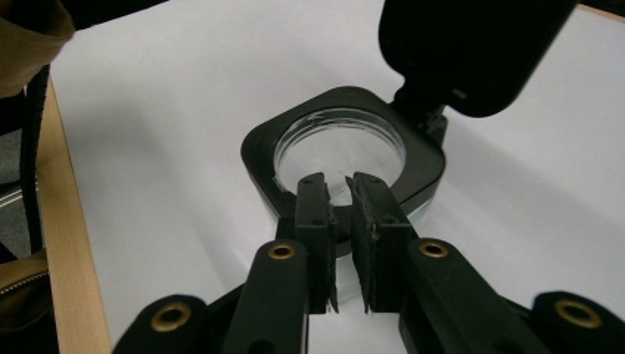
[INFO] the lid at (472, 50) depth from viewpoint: 12.1 cm
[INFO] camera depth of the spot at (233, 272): 19.7 cm
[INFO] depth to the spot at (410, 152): 13.4 cm
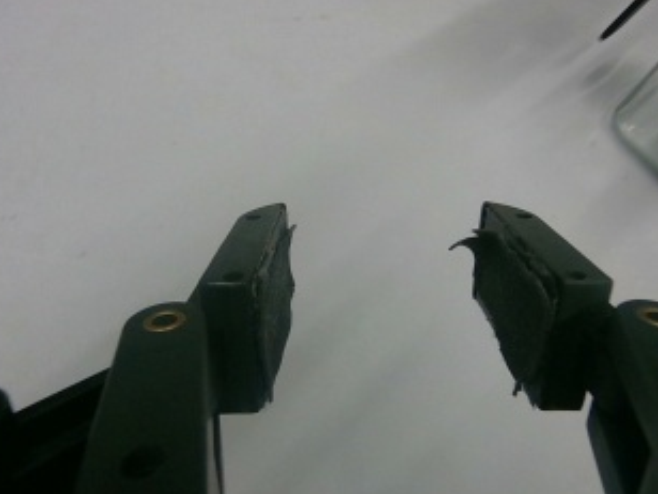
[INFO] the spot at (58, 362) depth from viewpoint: 15.8 cm
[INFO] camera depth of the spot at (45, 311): 16.5 cm
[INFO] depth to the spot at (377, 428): 16.1 cm
